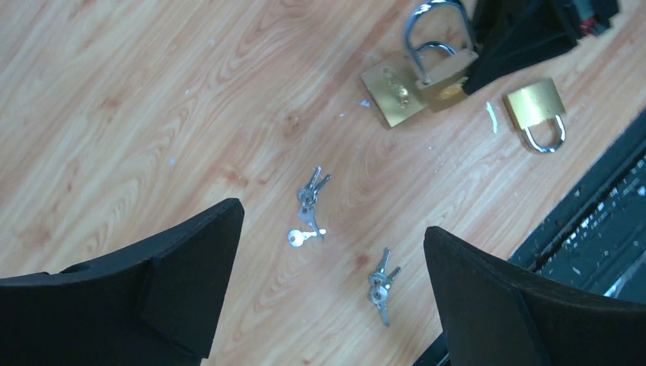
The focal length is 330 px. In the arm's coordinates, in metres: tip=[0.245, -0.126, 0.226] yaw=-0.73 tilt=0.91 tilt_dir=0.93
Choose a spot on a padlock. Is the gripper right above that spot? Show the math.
Padlock: at (535, 103)
Spot straight below the gripper: (351, 210)
Offset right in the image ≈ 0.186 m
Offset up in the image ≈ 0.114 m
Image right, in the arm's axes = (cos(yaw), sin(yaw)) = (cos(-0.73), sin(-0.73)) = (0.745, -0.667)
Image up, in the arm's axes = (-sin(yaw), cos(yaw)) = (0.667, 0.745)
Move = offset right * image right + offset up * image up = 0.186 * (0.745, -0.667) + 0.114 * (0.667, 0.745) = (0.215, -0.039) m
Target = tip + move = (0.245, -0.126) + (0.215, -0.039) = (0.460, -0.165) m
Length of the move = sqrt(0.215^2 + (-0.039)^2) = 0.219 m
Lined up (within 0.02 m)? 0.219 >= 0.02, so no
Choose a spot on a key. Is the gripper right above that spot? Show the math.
Key: at (297, 236)
Spot straight below the gripper: (351, 210)
Offset right in the image ≈ -0.059 m
Offset up in the image ≈ -0.030 m
Image right, in the arm's axes = (cos(yaw), sin(yaw)) = (cos(-0.73), sin(-0.73)) = (0.745, -0.667)
Image up, in the arm's axes = (-sin(yaw), cos(yaw)) = (0.667, 0.745)
Move = offset right * image right + offset up * image up = -0.059 * (0.745, -0.667) + (-0.030) * (0.667, 0.745) = (-0.064, 0.017) m
Target = tip + move = (0.245, -0.126) + (-0.064, 0.017) = (0.181, -0.109) m
Length of the move = sqrt((-0.064)^2 + 0.017^2) = 0.066 m
Lined up (within 0.02 m)? 0.066 >= 0.02, so no
